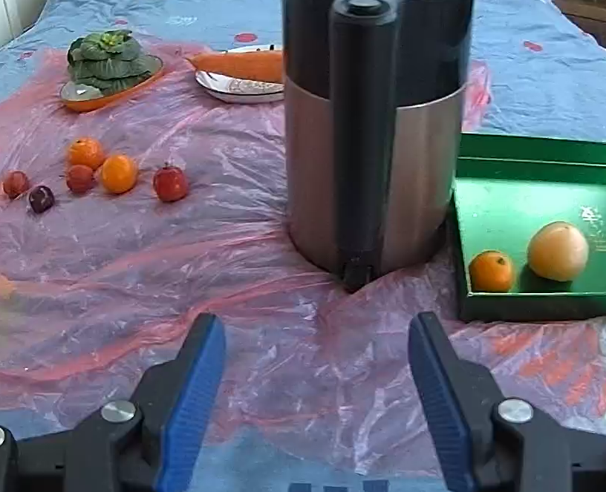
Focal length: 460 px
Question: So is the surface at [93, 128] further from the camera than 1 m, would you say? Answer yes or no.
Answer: no

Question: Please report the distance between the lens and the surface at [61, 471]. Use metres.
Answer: 0.068 m

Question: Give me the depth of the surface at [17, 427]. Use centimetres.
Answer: 26.5 cm

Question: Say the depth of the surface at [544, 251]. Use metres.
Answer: 0.327 m

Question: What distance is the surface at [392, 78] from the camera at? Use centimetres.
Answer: 19.7 cm

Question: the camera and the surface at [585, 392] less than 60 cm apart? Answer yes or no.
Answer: yes

